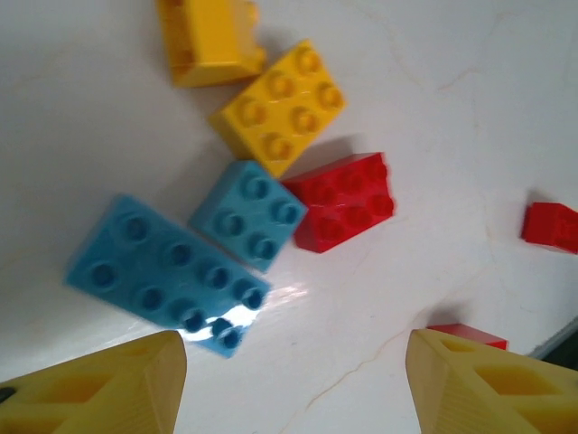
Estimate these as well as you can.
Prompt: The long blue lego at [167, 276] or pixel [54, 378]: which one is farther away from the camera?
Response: Comparing how far the long blue lego at [167, 276] and pixel [54, 378] are from the camera, the farther is the long blue lego at [167, 276].

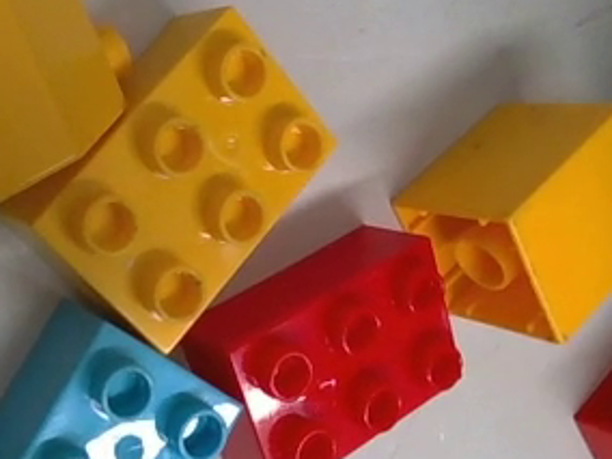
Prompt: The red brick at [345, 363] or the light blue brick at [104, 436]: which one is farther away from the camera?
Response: Comparing how far the red brick at [345, 363] and the light blue brick at [104, 436] are from the camera, the farther is the red brick.

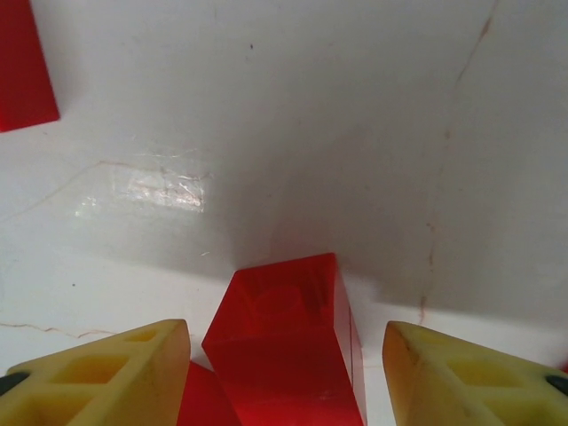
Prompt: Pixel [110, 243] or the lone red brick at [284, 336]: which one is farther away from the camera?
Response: Comparing how far pixel [110, 243] and the lone red brick at [284, 336] are from the camera, the farther is pixel [110, 243].

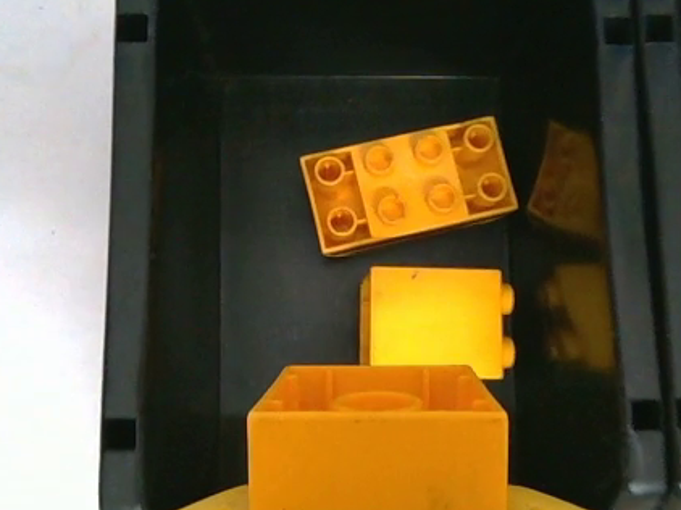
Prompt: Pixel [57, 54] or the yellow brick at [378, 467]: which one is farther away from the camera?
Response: Comparing how far pixel [57, 54] and the yellow brick at [378, 467] are from the camera, the farther is pixel [57, 54].

